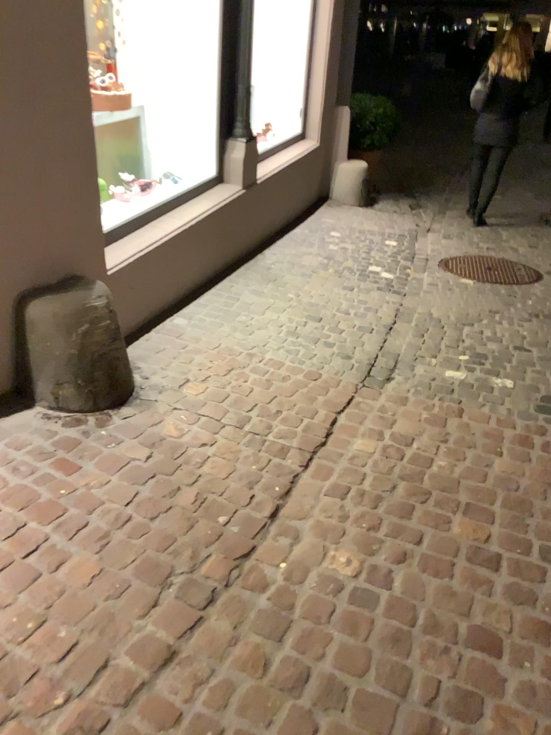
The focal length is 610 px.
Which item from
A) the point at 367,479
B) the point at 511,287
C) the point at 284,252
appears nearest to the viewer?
the point at 367,479

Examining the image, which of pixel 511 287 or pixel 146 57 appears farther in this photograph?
pixel 511 287

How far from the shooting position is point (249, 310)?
3.46 metres

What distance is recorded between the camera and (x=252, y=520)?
6.24ft

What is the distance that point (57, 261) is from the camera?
7.64 ft

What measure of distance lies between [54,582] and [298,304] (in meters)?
2.33

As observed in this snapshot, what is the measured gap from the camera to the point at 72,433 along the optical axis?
2180 millimetres

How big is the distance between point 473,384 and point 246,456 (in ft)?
4.01

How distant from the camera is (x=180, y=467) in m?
2.09

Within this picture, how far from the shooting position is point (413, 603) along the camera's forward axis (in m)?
1.62

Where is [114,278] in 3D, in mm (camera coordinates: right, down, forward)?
(-730, -370, 2770)

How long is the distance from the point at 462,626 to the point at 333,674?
380 mm

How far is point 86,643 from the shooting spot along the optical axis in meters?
1.45

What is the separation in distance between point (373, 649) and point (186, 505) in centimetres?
73

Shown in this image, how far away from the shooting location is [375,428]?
8.04ft

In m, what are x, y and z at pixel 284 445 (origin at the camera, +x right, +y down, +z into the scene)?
(0.04, 0.32, 2.29)

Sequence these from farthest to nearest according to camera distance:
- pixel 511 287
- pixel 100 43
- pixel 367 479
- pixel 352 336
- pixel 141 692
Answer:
pixel 511 287, pixel 100 43, pixel 352 336, pixel 367 479, pixel 141 692

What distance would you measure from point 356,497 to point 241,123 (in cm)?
289

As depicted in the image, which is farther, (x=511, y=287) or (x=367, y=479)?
(x=511, y=287)

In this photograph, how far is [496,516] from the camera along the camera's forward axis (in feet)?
6.47

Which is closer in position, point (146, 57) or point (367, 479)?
point (367, 479)

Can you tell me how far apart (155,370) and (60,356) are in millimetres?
527

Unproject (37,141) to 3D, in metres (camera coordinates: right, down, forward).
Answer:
(-0.82, -0.76, 2.10)
